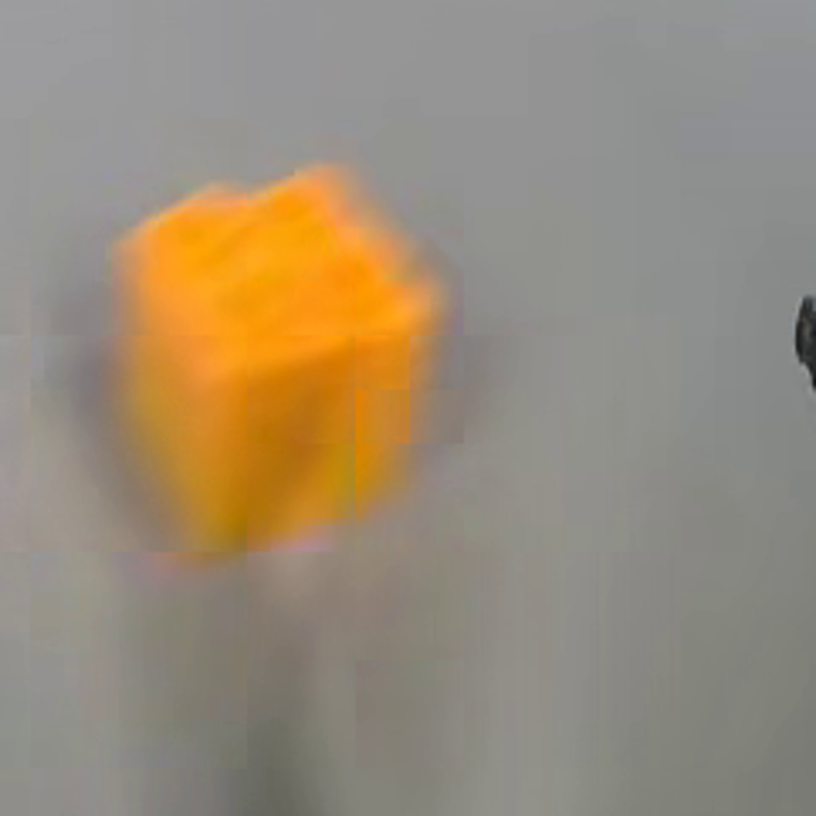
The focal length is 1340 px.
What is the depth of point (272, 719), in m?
0.178
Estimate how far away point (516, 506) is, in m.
0.207
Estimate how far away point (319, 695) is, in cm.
18.1
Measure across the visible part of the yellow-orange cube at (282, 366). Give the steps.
Physical span ≈ 5.0 cm
Edge pixels: (245, 191), (317, 529)
Apparent span = √((317 − 245)² + (529 − 191)²) = 346 px
